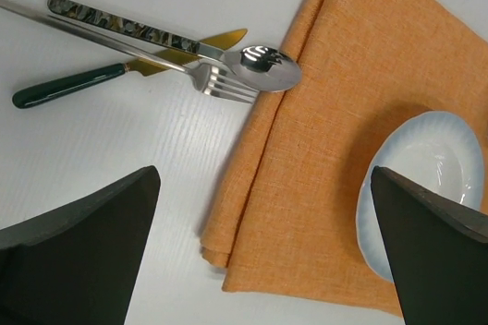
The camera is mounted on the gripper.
Q: left/right distance from the fingertips to the dark marbled handle located at (65, 7)
A: left: 147 mm
Q: Check whether the plate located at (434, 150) lies right of the TCP.
A: yes
Q: how much further does the gripper need to advance to be level with the dark marbled handle located at (65, 7)
A: 156 mm
Q: How much approach distance remains between the fingertips and the plate?
A: 182 mm
